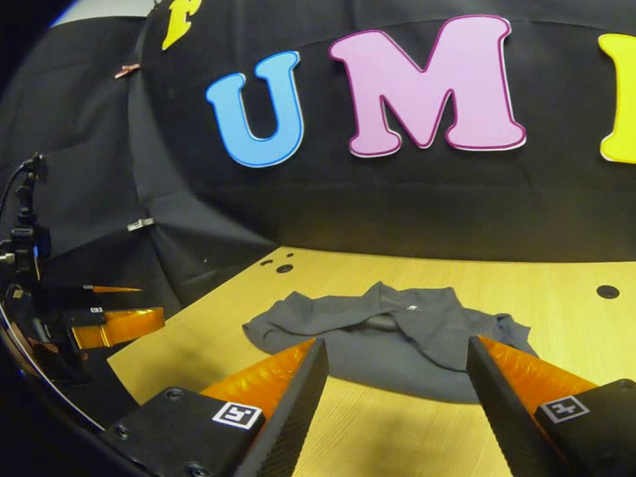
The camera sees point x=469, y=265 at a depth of 62.7 cm.
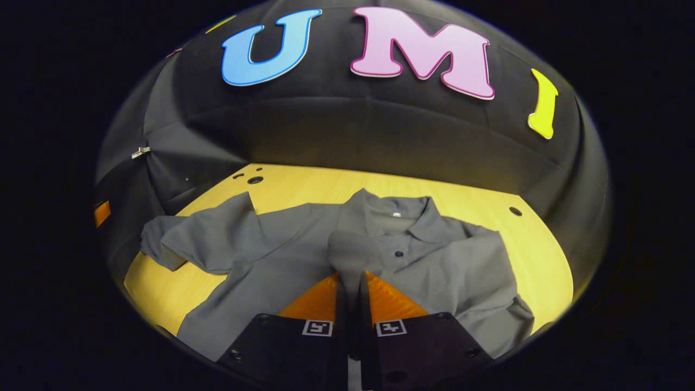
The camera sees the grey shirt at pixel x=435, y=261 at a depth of 22.8 cm.
